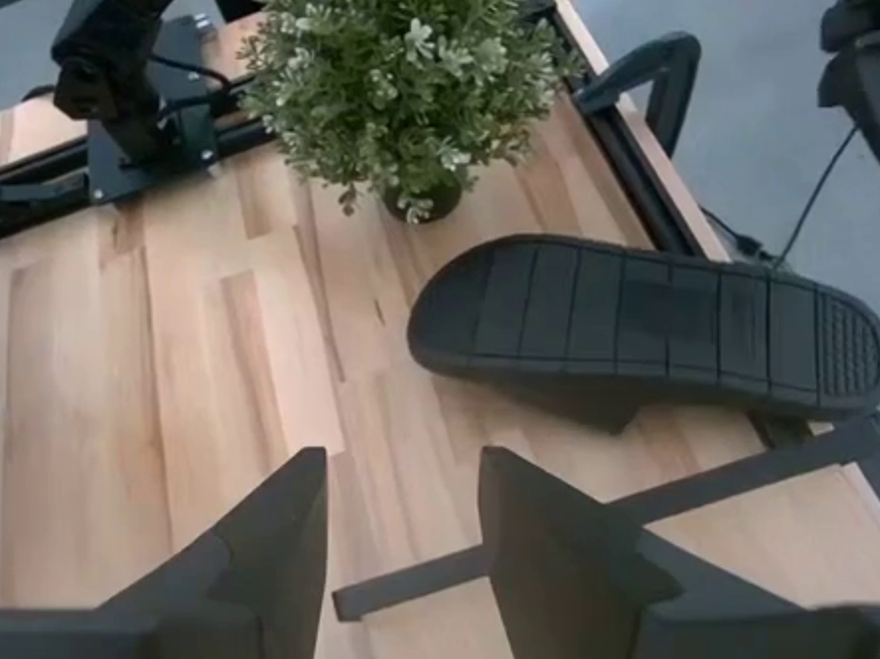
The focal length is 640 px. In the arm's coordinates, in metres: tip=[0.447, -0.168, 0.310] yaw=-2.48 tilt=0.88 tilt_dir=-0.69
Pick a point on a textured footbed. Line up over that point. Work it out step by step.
Textured footbed: pixel (561, 310)
Where the gripper would land: (503, 633)
Offset right in the image ~ 0.057 m
Offset up in the image ~ 0.180 m
Image right, in the arm's axes = (cos(yaw), sin(yaw)) = (cos(-2.48), sin(-2.48)) = (-0.789, -0.614)
Image up, in the arm's axes = (-sin(yaw), cos(yaw)) = (0.614, -0.789)
Move = offset right * image right + offset up * image up = 0.057 * (-0.789, -0.614) + 0.180 * (0.614, -0.789) = (0.066, -0.177) m
Goal = tip + move = (0.447, -0.168) + (0.066, -0.177) = (0.513, -0.345) m
Distance to move = sqrt(0.066**2 + (-0.177)**2) = 0.189 m
Lined up before moving (within 0.02 m)? 0.189 >= 0.02, so no
